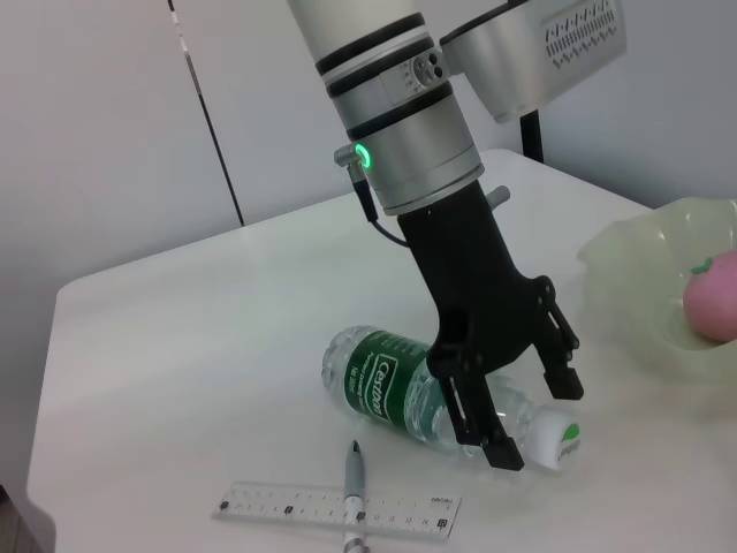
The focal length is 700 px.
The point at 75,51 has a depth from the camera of 74.3 centimeters.
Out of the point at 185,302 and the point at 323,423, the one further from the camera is the point at 185,302.
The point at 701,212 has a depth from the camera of 55.7 centimeters.
